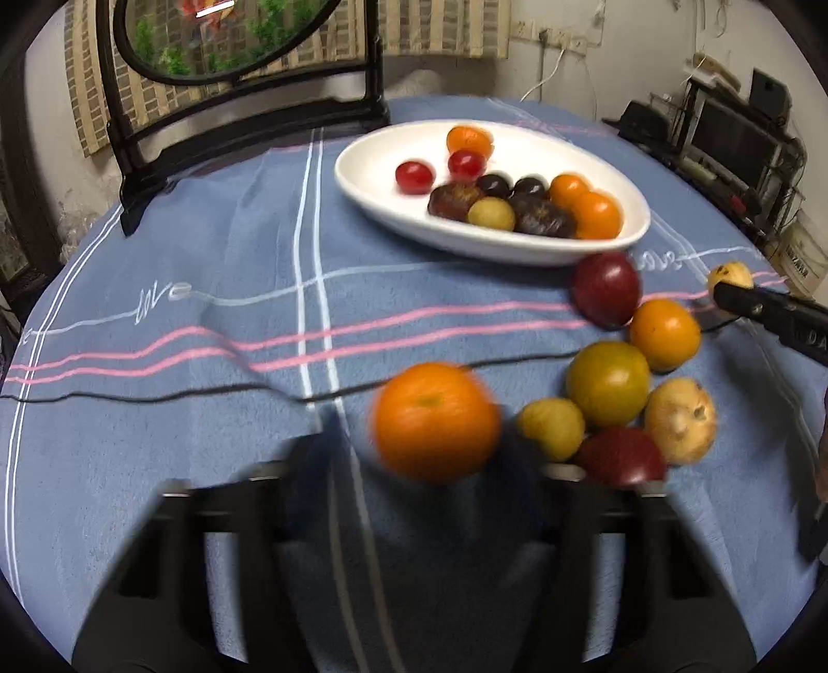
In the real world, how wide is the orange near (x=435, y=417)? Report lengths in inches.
1.7
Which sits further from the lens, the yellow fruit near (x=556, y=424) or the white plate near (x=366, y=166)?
white plate
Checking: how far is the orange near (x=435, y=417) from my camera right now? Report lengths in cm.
9.5
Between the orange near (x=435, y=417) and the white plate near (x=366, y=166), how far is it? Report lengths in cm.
22.2
